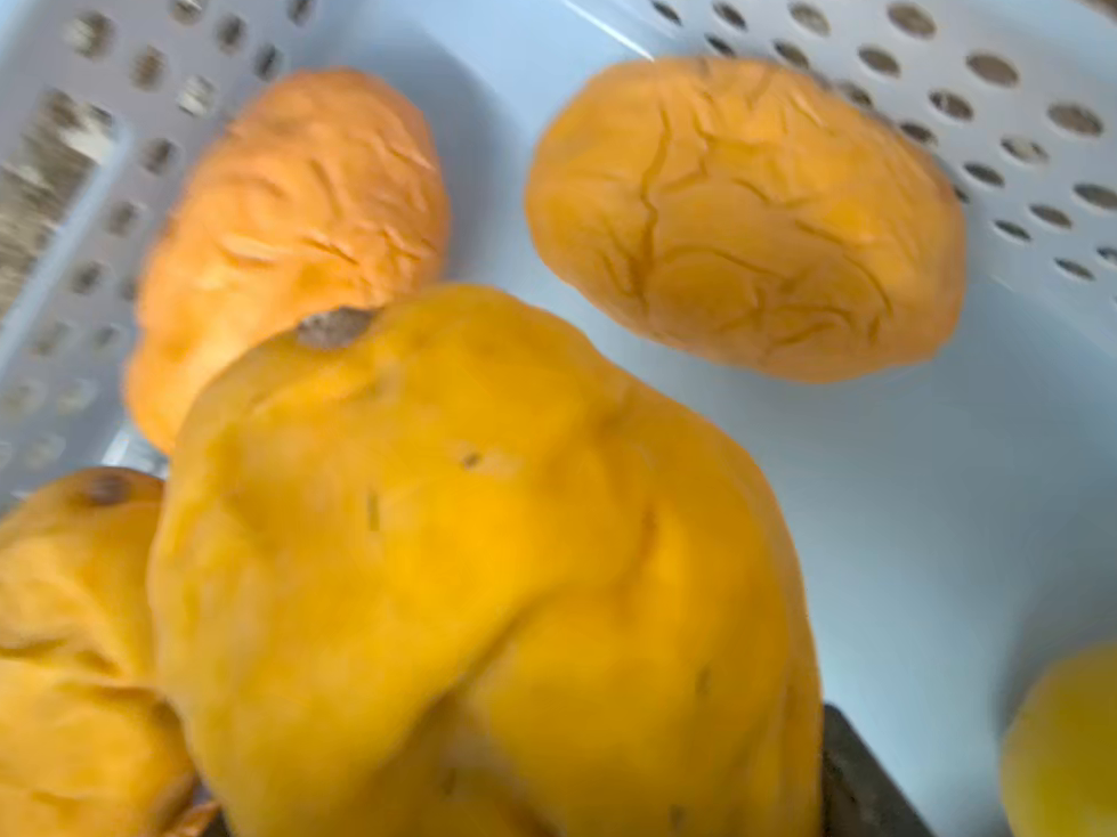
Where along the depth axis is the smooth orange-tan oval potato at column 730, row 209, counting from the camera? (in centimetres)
~14.1 cm.
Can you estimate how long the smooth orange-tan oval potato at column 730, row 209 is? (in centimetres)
~8.6 cm.
